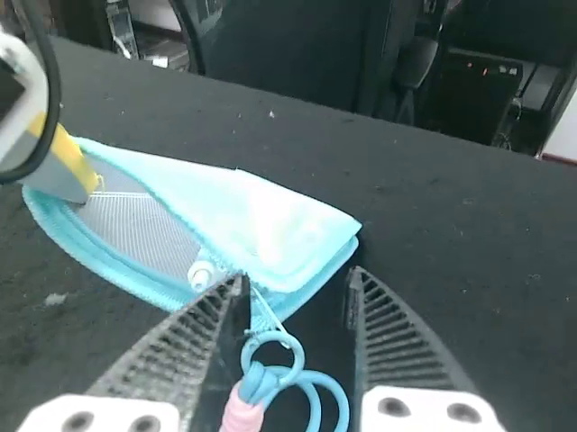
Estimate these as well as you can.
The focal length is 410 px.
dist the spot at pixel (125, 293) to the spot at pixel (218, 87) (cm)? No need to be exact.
Just about 29 cm.
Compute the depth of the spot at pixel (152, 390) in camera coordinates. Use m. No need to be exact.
The spot at pixel (152, 390) sits about 0.08 m away.
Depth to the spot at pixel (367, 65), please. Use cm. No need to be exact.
Approximately 65 cm.
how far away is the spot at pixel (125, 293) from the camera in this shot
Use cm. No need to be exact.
Roughly 28 cm from the viewpoint.
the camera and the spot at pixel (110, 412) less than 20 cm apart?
yes
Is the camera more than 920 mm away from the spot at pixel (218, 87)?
no
